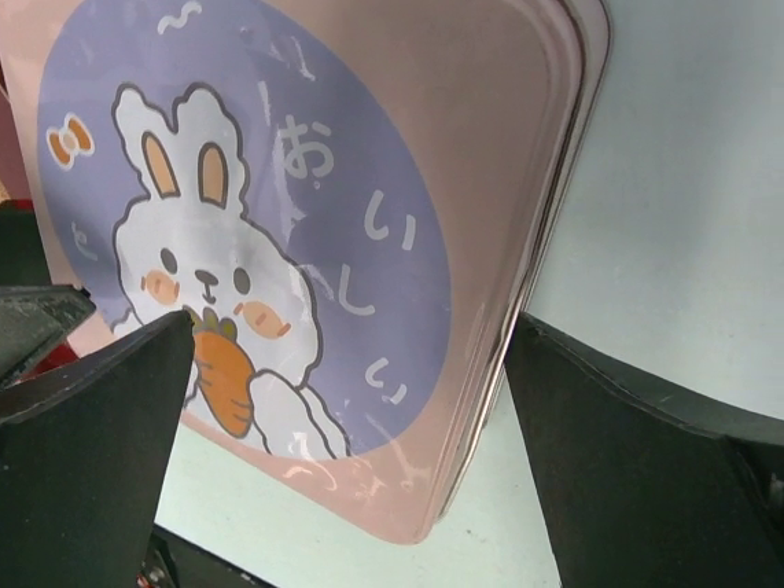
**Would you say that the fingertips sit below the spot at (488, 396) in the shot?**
no

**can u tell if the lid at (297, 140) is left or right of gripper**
left

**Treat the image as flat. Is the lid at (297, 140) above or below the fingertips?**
above

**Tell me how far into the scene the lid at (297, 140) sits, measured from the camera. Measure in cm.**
14 cm

